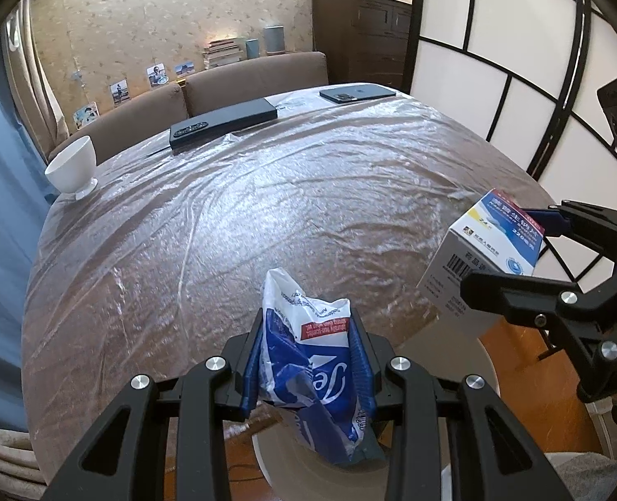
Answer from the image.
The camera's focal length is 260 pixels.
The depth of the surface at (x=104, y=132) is 92.8 cm.
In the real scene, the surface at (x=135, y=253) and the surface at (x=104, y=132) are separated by 136.9 cm, point to point.
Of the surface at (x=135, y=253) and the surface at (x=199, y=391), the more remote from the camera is the surface at (x=135, y=253).
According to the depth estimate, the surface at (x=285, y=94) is 38.8 cm from the camera.
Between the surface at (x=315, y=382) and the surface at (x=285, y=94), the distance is 44.5 cm.
